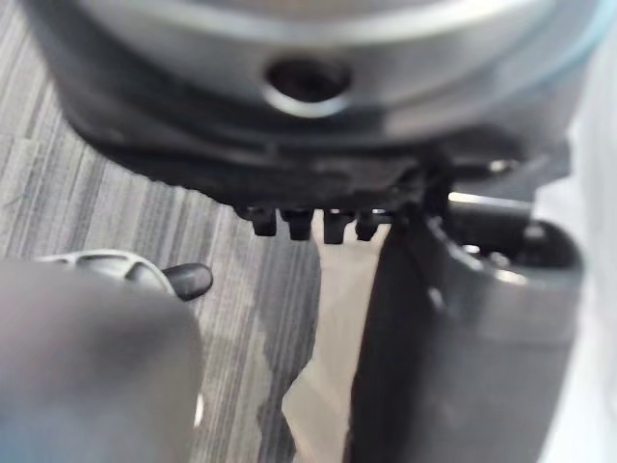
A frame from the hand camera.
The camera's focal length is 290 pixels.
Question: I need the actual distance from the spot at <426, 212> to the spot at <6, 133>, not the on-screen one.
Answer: 76 centimeters

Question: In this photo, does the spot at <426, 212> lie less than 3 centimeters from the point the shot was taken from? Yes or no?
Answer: no

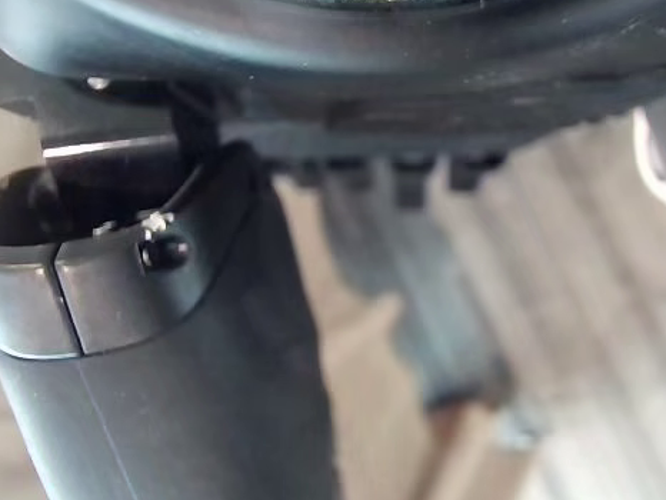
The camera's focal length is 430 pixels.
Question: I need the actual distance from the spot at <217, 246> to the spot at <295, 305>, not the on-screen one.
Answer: 2 centimeters

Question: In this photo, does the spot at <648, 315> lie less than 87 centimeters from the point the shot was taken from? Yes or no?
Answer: yes

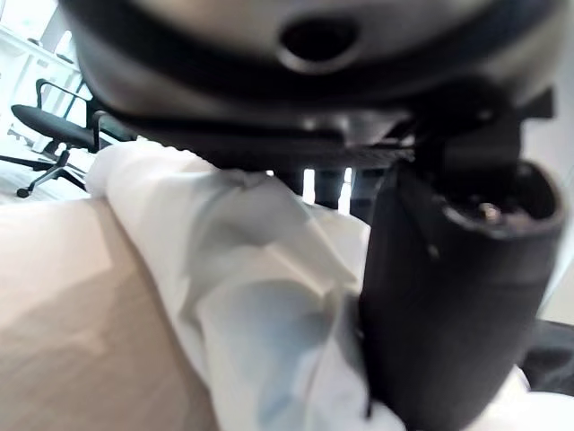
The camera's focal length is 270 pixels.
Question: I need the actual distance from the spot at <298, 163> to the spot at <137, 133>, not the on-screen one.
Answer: 4 centimeters

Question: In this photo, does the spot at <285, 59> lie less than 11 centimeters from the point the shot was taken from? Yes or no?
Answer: yes

